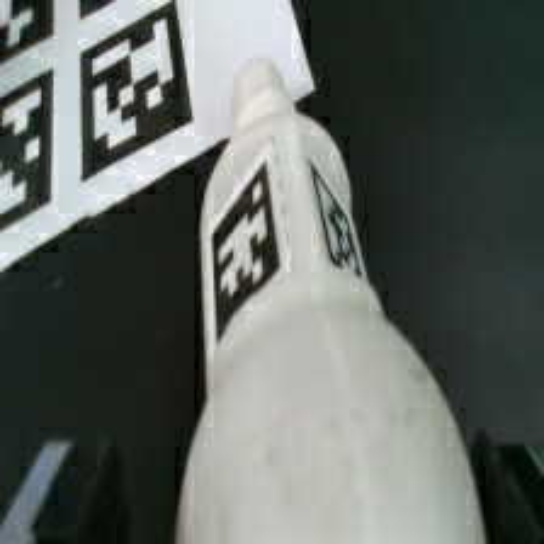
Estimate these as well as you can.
The camera is separated from the marker board near (110,110) by 17 centimeters.
Between the rounded lamp bulb near (304,341) and the spot at (438,122), the more distant from the lens is the spot at (438,122).
Measured from the camera, the spot at (423,268) is 13 centimeters away.
Measured from the camera, the spot at (455,74) is 15 centimeters away.
The depth of the spot at (477,23) is 16 centimeters.
Comparing the spot at (231,265) and the spot at (452,363), the more distant object is the spot at (452,363).
